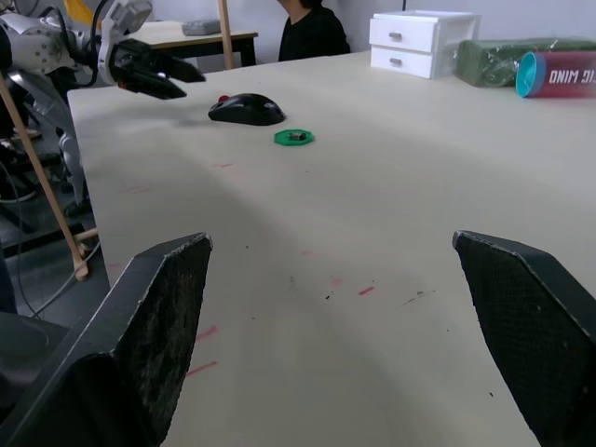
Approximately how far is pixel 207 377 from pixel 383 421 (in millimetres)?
84

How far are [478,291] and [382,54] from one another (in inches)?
30.96

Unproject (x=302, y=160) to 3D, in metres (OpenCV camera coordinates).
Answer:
(0.006, -0.061, 0.388)

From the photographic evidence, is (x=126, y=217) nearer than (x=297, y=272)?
No

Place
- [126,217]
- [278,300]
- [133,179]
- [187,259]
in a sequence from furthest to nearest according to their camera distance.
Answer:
[133,179] > [126,217] > [278,300] > [187,259]

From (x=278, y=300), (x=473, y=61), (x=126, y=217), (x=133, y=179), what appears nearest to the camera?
(x=278, y=300)

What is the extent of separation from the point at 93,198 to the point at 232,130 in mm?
201

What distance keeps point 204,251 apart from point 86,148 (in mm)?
433

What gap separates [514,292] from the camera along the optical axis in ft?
0.246

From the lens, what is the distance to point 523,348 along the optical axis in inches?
2.82

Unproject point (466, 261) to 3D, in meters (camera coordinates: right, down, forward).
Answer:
(0.047, 0.012, 0.098)

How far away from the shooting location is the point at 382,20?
744 millimetres

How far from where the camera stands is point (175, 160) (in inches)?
16.03

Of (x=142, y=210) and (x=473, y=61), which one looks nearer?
(x=142, y=210)

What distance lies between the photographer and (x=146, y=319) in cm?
6.2

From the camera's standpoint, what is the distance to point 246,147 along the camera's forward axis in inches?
16.93

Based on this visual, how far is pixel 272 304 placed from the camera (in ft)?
0.701

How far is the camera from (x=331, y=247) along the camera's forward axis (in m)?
0.258

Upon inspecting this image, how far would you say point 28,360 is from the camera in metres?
0.337

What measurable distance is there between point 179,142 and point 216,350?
12.96 inches

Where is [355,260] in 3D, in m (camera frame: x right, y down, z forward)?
(0.040, 0.029, 0.244)

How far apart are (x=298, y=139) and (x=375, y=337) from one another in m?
0.295

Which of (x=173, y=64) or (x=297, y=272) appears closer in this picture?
(x=297, y=272)
